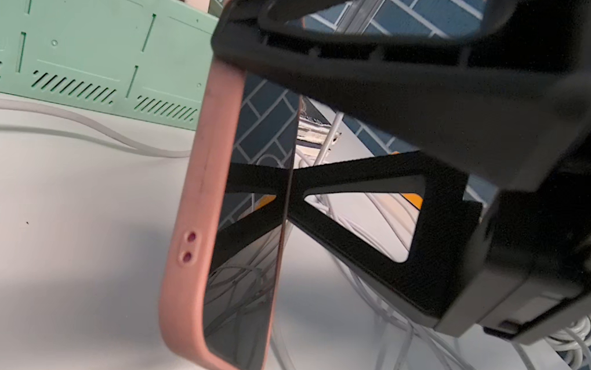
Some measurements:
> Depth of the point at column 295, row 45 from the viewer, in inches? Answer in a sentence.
From where the picture was taken, the point at column 295, row 45 is about 3.5 in away.
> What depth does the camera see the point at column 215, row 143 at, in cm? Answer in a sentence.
From the viewpoint of this photo, the point at column 215, row 143 is 8.6 cm away.
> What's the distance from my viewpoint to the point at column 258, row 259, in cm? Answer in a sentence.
The point at column 258, row 259 lies at roughly 12.4 cm from the camera.
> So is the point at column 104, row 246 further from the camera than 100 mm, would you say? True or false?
True.
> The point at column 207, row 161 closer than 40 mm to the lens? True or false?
False.
